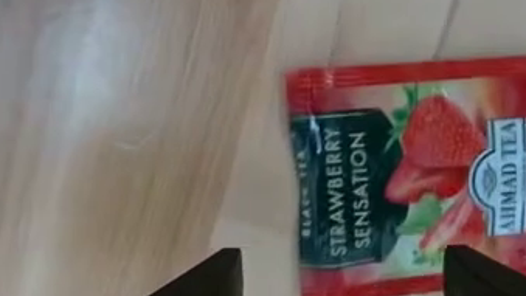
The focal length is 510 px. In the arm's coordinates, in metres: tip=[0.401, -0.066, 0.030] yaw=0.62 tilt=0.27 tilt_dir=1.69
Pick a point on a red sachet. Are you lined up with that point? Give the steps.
Red sachet: pixel (430, 177)
Where the gripper would land: (323, 240)
Offset right in the image ≈ 0.029 m
Offset up in the image ≈ 0.017 m
Image right, in the arm's axes = (cos(yaw), sin(yaw)) = (cos(0.62), sin(0.62)) = (0.814, 0.581)
Image up, in the arm's axes = (-sin(yaw), cos(yaw)) = (-0.581, 0.814)
Move = offset right × image right + offset up × image up = 0.029 × (0.814, 0.581) + 0.017 × (-0.581, 0.814) = (0.014, 0.031) m
New position = tip + move = (0.401, -0.066) + (0.014, 0.031) = (0.415, -0.035) m
Distance to move = √(0.014² + 0.031²) = 0.034 m
Lined up (within 0.02 m)? 0.034 ≥ 0.02, so no
